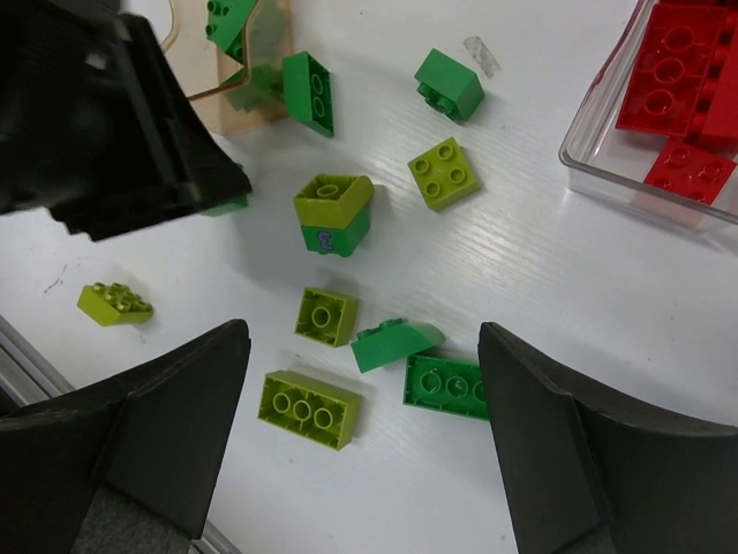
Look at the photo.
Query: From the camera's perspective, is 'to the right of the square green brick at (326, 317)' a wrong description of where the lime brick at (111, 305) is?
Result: Yes
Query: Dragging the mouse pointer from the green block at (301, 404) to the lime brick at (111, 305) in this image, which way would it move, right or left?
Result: Left
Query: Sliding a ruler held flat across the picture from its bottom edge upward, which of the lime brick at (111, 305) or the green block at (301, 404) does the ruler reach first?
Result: The green block
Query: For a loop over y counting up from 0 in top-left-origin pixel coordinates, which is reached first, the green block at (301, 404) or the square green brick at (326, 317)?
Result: The square green brick
